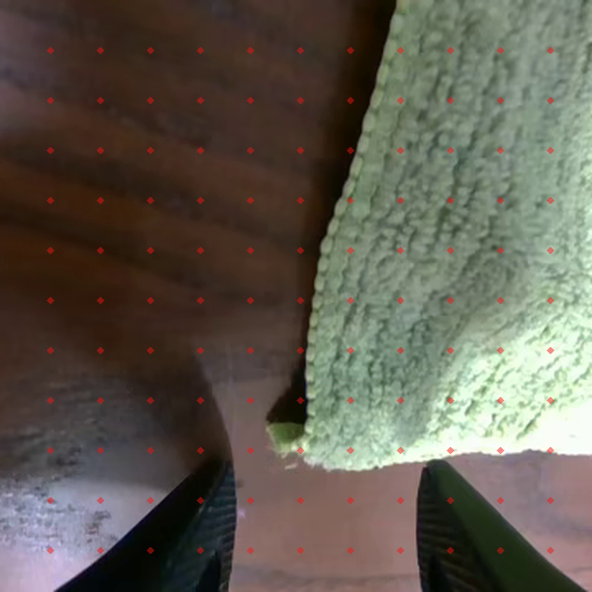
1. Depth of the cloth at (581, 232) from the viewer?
0.095 m
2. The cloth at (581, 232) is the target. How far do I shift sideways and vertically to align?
0.047 m right; 0.041 m up
